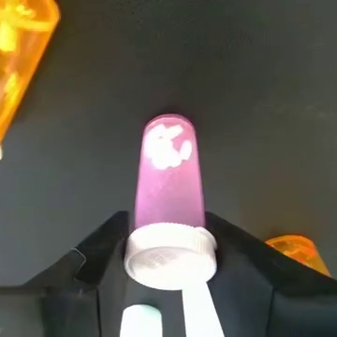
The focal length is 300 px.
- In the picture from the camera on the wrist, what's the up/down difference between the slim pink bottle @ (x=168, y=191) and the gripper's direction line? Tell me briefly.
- 1.7 cm up.
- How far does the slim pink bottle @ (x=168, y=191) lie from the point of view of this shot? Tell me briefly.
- 9.4 cm, roughly.
